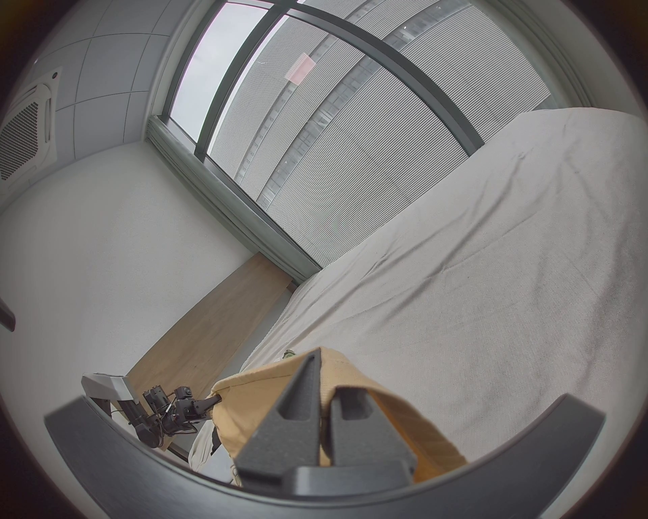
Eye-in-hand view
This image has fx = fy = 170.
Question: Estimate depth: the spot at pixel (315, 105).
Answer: Approximately 91.4 cm.

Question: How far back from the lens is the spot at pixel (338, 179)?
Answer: Approximately 113.0 cm.

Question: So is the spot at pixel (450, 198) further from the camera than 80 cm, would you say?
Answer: No.

